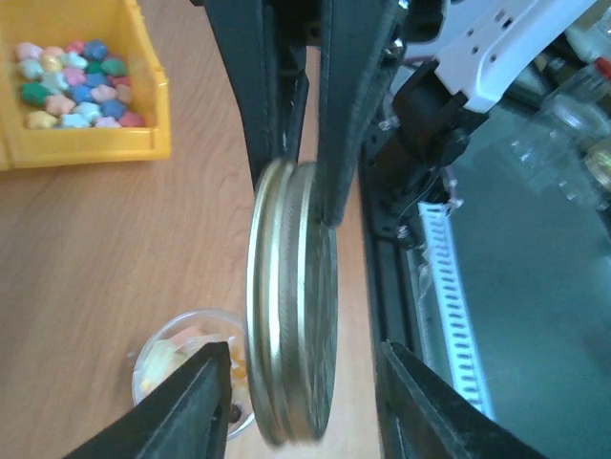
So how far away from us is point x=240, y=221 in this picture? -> 37 centimeters
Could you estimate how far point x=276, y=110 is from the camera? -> 11 centimeters
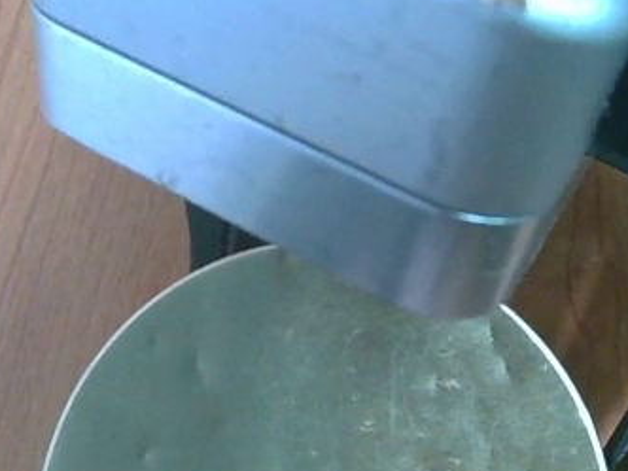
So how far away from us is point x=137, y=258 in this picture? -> 19 centimeters
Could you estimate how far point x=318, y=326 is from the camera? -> 11 centimeters
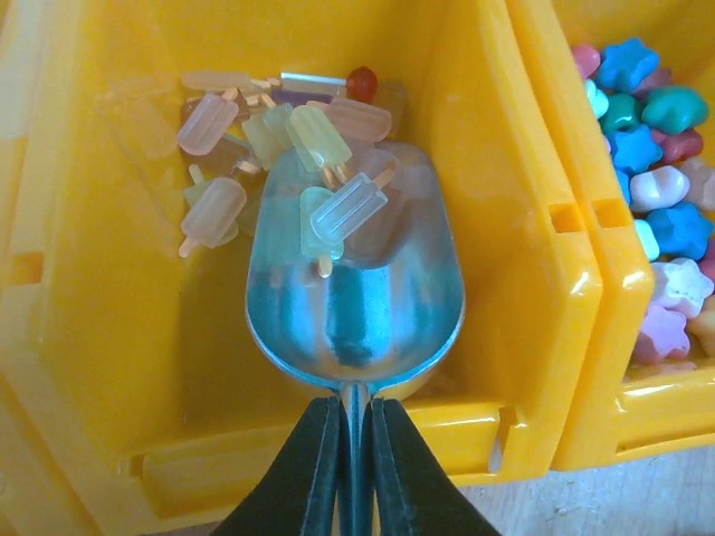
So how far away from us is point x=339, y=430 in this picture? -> 8 centimeters
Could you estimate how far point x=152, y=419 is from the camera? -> 12 centimeters
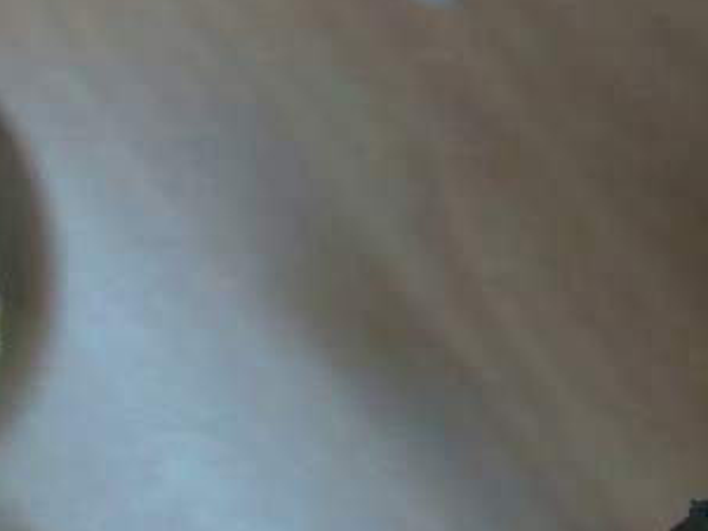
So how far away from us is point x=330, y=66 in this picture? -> 13 centimeters
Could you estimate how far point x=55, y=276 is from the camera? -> 15 centimeters
